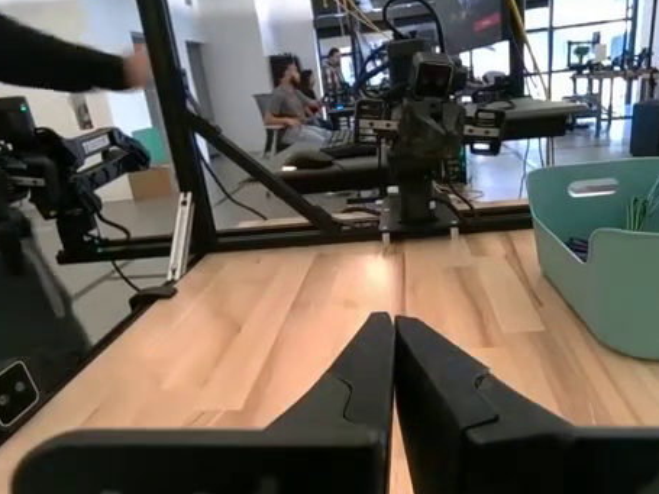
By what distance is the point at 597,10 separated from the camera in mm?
4210

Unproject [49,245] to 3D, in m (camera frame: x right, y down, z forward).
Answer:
(-0.492, -0.002, 0.853)

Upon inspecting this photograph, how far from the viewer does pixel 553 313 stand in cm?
47.2

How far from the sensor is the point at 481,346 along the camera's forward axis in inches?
17.04

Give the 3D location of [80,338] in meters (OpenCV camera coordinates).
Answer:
(-0.313, 0.115, 0.606)

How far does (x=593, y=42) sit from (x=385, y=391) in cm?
526.7

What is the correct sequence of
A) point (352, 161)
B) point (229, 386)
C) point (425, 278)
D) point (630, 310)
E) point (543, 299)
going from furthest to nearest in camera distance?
point (352, 161) → point (425, 278) → point (543, 299) → point (229, 386) → point (630, 310)

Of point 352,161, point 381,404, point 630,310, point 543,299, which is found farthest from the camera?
point 352,161

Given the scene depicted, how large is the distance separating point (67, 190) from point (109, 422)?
0.548 metres

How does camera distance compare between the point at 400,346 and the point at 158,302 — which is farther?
the point at 158,302

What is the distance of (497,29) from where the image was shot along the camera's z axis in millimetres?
947

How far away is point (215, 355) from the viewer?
1.588ft

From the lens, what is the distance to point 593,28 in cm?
425.8

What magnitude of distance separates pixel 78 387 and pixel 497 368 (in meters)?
0.388

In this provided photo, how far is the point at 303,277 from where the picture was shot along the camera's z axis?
658 millimetres

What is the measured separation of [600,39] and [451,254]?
15.518 ft

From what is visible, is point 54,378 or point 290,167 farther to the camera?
point 290,167

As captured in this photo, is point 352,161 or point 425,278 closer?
point 425,278

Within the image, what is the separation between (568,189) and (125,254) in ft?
2.339

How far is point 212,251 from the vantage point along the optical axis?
80.9 centimetres

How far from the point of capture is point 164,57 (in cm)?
70.3

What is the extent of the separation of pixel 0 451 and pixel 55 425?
39 mm

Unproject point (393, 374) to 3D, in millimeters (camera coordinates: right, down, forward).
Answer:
(11, 21, 77)
